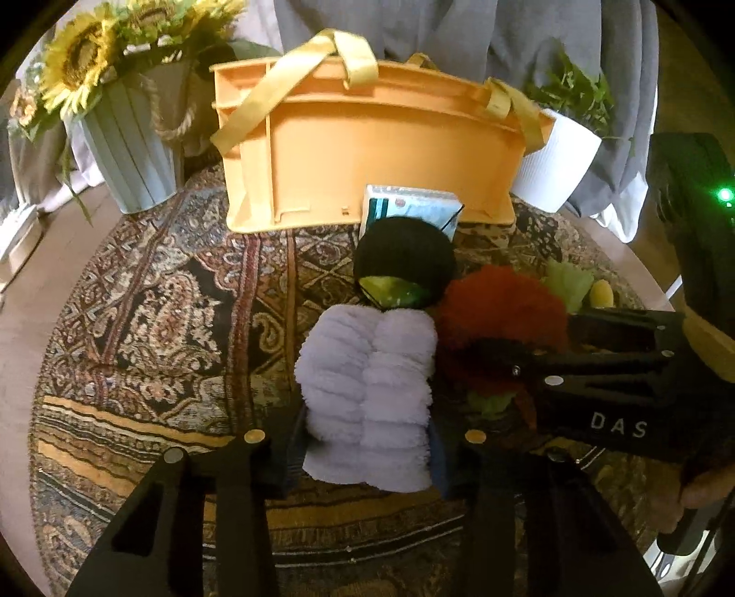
- Estimate the distance from the camera to the lavender fluffy cloth @ (367,395).
- 100 mm.
- What depth does the camera see the orange basket @ (367,151) at?
- 191 mm.
- In this image, which is closer: the spot at pixel (135,233) or the patterned rug @ (152,321)?
- The patterned rug @ (152,321).
- Find the depth of the spot at pixel (434,199).
- 190 mm.
- what depth is the spot at pixel (271,193) at
- 192 mm.
